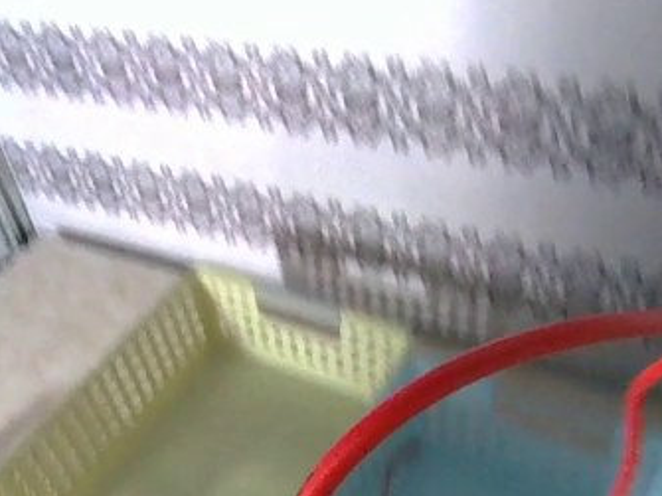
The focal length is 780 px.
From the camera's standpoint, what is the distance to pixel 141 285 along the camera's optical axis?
2.558 ft

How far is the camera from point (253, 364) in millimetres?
674

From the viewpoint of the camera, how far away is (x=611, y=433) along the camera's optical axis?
1.623 ft

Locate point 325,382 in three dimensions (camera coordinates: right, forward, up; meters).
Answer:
(-0.005, 0.647, -0.113)

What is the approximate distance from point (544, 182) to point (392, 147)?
0.12m

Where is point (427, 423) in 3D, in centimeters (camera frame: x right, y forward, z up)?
(7.1, 57.3, -13.1)

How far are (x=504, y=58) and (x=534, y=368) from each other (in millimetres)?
267

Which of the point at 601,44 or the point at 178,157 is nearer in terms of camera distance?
the point at 601,44

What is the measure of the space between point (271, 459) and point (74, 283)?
32.6cm

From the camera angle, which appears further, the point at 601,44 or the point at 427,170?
the point at 427,170

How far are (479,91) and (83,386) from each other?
352 millimetres

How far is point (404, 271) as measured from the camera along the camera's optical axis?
68.5 centimetres

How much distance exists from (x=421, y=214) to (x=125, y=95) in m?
0.29

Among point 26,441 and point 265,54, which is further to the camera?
point 265,54

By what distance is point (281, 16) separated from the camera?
1.936ft

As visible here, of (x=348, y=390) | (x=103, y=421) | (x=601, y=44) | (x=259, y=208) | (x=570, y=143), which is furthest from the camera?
(x=259, y=208)

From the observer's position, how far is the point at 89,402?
0.57m

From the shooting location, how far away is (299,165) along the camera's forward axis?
2.186 feet

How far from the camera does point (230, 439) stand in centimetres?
61.0

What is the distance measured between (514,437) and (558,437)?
31mm

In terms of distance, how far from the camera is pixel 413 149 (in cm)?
60.6

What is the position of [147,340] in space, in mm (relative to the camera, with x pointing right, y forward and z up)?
(-149, 617, -75)

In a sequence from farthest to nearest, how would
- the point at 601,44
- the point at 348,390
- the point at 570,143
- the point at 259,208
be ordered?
1. the point at 259,208
2. the point at 348,390
3. the point at 570,143
4. the point at 601,44
